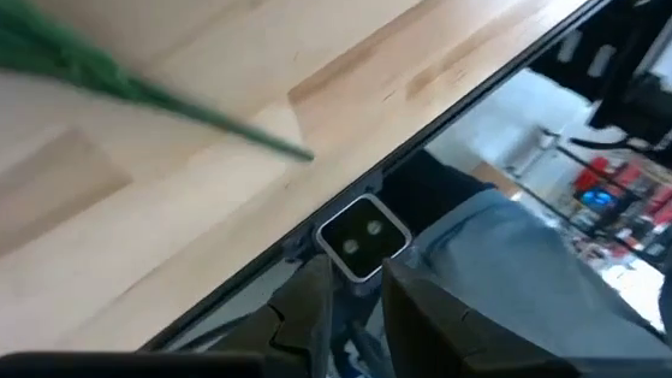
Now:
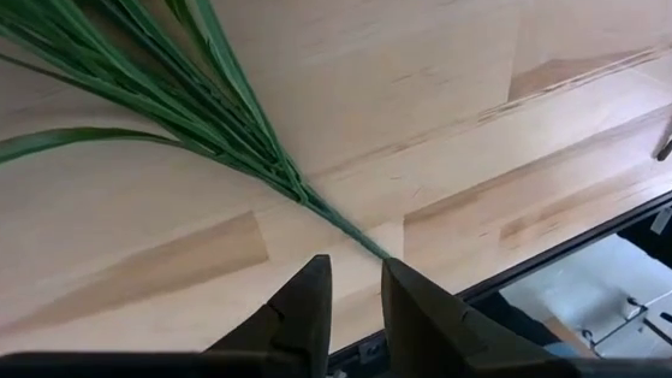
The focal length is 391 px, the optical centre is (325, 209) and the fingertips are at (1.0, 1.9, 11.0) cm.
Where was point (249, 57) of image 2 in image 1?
out of view
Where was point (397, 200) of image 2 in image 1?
[273, 73]
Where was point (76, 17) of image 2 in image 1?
out of view
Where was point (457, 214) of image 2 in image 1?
[352, 78]
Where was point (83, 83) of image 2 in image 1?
out of view
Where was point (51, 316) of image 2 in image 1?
out of view
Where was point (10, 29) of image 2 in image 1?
out of view
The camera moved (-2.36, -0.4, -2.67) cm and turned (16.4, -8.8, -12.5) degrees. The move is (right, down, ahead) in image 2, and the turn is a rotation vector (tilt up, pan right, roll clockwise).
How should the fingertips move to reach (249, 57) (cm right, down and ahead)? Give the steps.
Match in image 1: out of view, so can't triangulate
Depth ≈ 12.2 cm
Right of the camera = (x − centre x) × depth ÷ focal length = (249 − 325) × 12.2 ÷ 391 = -2.4 cm
Down from the camera = (y − centre y) × depth ÷ focal length = (57 − 209) × 12.2 ÷ 391 = -4.7 cm
From the fingertips = (right, down, depth) − fingertips = (-2.4, -4.7, 12.2) − (1.0, 1.9, 11.0) = (-3.4, -6.6, 1.2) cm
Would the fingertips close on that exact spot? no
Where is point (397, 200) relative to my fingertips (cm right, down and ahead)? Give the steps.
Match in image 1: (273, 73)
Lens distortion: small
Without the rotation = (273, 73) rotated by (-16.4, 8.8, 12.5) degrees = (352, 189)
Disparity in x = 352 − 397 = -45 px
Pixels from centre = 352 − 325 = 27 px
Depth = (focal length × move right − pixels from centre × move ahead) ÷ disparity = (391 × (-2.36) − 27 × (-2.67)) ÷ (-45) = (-922.76 − (-72.09)) ÷ (-45) = -850.67 ÷ (-45) = 18.9 cm
Right of the camera = (x − centre x) × depth ÷ focal length = (397 − 325) × 18.9 ÷ 391 = 3.5 cm
Down from the camera = (y − centre y) × depth ÷ focal length = (200 − 209) × 18.9 ÷ 391 = -0.4 cm
From the fingertips = (right, down, depth) − fingertips = (3.5, -0.4, 18.9) − (1.0, 1.9, 11.0) = (2.5, -2.3, 7.9) cm
Would the fingertips close on that exact spot? no
